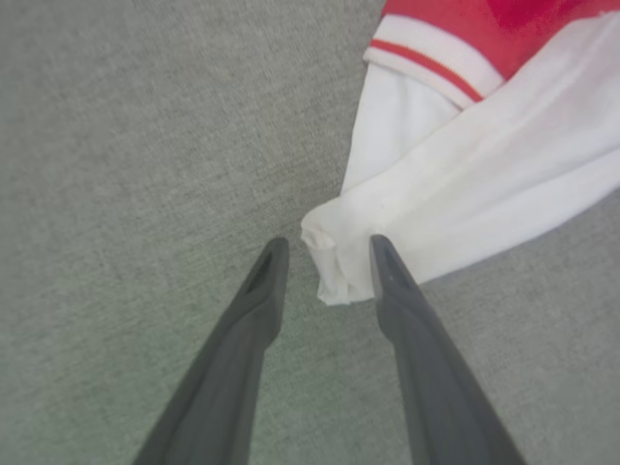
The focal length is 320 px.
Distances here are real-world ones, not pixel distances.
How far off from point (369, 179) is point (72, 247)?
0.113 meters

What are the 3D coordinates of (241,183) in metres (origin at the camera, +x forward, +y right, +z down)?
(0.121, -0.025, -0.018)

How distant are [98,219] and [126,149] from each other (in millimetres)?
28

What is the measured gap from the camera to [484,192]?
106 millimetres

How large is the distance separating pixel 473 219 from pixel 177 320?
0.372ft

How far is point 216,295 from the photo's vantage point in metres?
0.120

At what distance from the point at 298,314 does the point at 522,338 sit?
89mm

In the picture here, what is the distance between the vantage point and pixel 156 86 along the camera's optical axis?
12.6 centimetres

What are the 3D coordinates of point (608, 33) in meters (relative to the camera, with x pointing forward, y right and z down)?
(0.099, 0.111, -0.074)

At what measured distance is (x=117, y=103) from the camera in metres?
0.127

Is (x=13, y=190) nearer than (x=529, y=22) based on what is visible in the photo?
No

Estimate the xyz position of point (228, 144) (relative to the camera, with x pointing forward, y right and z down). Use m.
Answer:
(0.122, -0.031, -0.033)

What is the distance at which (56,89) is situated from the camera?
0.130 meters

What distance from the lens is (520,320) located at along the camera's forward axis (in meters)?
0.117

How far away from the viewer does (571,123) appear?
9.9cm

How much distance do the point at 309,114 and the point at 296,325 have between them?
0.262 feet

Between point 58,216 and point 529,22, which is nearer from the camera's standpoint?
point 529,22

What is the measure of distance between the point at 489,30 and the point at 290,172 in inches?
3.61

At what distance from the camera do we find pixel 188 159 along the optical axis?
123mm

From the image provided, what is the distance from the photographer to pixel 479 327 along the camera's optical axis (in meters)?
0.117
